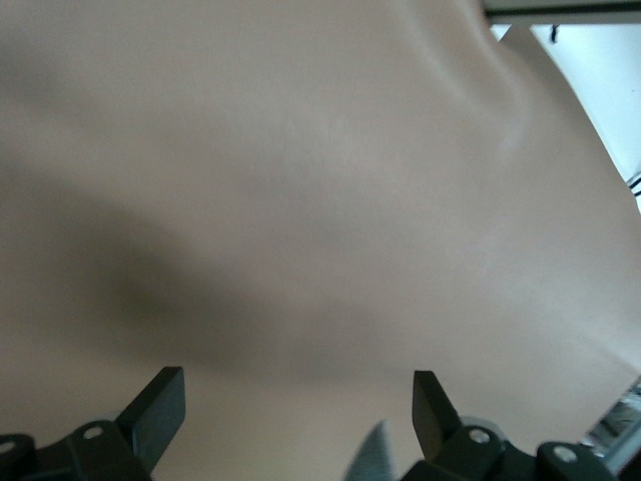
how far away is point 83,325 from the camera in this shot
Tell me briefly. Somewhere near 366 millimetres.
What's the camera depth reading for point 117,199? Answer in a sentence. It's about 331 millimetres away.
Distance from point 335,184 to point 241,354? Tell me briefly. ~228 millimetres
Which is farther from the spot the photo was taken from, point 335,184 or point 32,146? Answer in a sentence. That would be point 335,184.
